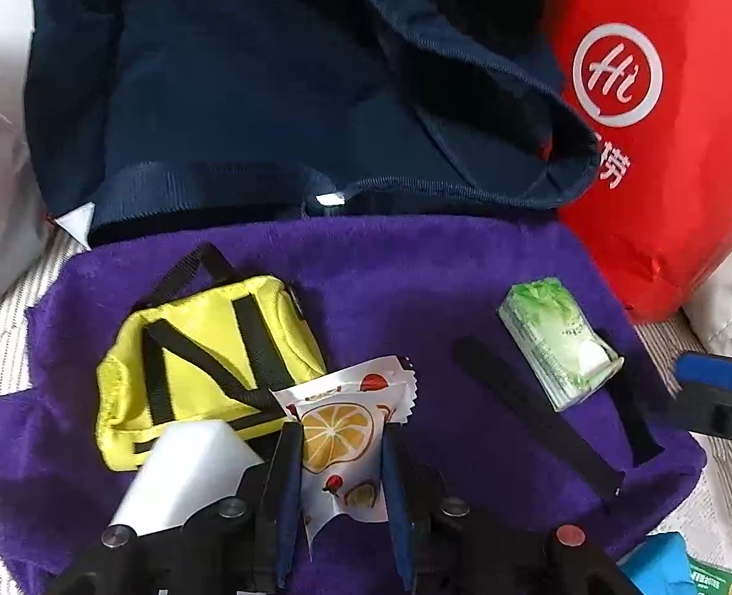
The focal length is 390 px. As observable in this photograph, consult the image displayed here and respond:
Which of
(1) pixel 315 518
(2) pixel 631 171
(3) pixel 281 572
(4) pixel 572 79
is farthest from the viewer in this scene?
(4) pixel 572 79

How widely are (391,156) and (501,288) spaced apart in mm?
112

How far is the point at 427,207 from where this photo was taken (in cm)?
22.3

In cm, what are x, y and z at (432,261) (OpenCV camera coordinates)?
(4.0, -2.2, 23.2)

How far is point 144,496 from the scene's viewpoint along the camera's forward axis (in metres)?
0.089

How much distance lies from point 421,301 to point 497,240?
2.76 inches

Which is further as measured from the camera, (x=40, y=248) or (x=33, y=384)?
(x=40, y=248)

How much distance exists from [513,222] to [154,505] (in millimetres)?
248

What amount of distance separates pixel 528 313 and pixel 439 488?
0.144 metres

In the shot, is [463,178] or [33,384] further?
[463,178]

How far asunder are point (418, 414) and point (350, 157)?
0.520ft

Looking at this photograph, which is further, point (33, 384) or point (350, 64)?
point (350, 64)

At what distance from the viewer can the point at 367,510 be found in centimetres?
10.9

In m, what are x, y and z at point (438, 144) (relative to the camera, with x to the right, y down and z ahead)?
(0.050, -0.103, 0.243)

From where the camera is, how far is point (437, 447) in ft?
0.554

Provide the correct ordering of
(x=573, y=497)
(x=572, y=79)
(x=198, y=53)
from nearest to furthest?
(x=573, y=497)
(x=198, y=53)
(x=572, y=79)

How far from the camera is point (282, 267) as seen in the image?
0.197 m

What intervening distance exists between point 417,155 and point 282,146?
89 millimetres

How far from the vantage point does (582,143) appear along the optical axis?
18.6 cm

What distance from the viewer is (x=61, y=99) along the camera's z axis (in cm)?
15.5

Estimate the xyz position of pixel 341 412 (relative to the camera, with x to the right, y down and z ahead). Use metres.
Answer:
(-0.008, 0.036, 0.118)

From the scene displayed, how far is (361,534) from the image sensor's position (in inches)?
5.39

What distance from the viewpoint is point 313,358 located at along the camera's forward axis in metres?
0.157
